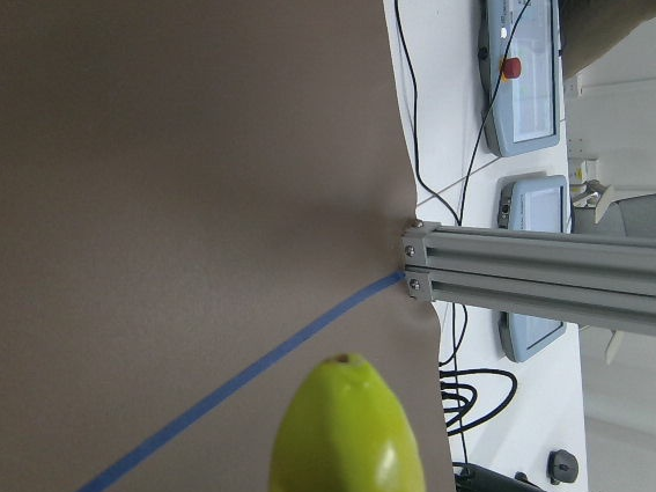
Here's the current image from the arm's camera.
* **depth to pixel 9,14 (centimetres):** 24.3
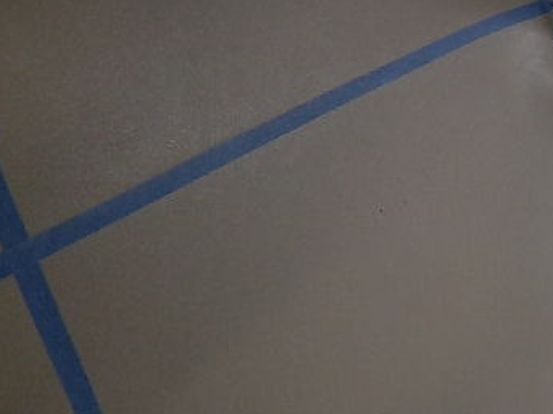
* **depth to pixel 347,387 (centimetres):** 43.3
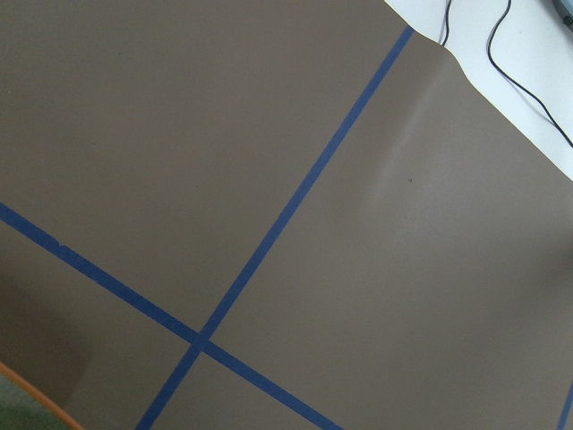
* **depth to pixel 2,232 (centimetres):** 30.5
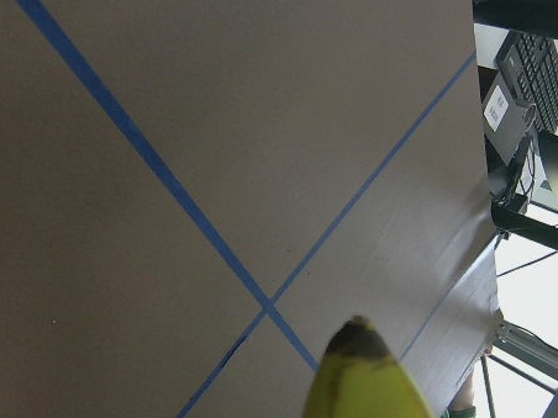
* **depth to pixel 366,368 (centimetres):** 12.5
